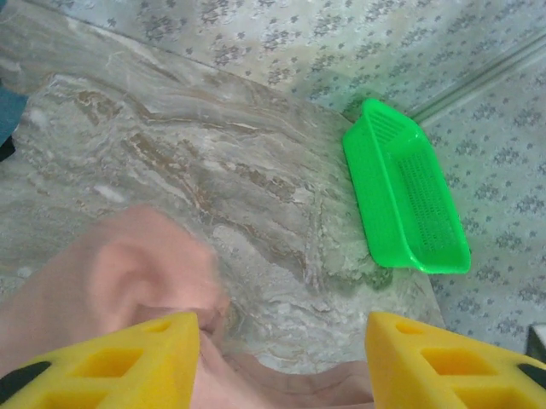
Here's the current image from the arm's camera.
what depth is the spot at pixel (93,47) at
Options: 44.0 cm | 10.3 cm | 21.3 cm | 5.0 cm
44.0 cm

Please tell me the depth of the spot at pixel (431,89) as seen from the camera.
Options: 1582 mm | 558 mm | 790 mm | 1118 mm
790 mm

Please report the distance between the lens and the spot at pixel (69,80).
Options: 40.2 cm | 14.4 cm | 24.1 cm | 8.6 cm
40.2 cm

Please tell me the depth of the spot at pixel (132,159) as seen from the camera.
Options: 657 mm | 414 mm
414 mm

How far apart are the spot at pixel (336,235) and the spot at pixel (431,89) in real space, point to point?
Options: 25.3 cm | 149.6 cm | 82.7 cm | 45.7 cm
45.7 cm

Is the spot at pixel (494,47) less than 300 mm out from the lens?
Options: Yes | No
No

